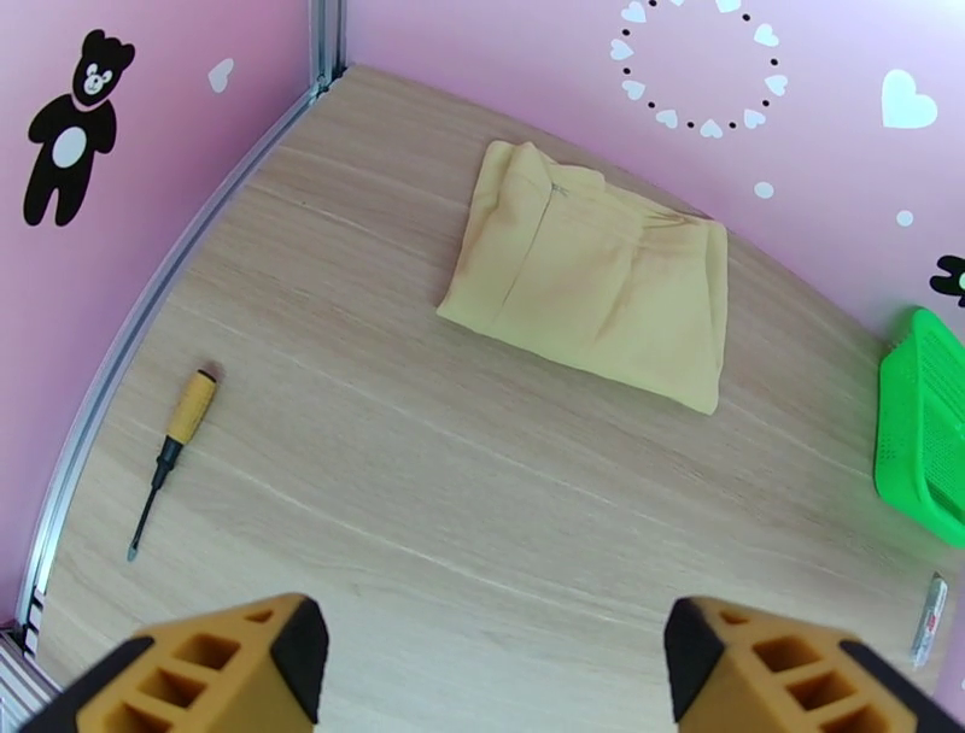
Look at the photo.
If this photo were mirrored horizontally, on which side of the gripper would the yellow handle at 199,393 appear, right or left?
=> right
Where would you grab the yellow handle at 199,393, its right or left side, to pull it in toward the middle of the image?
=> right
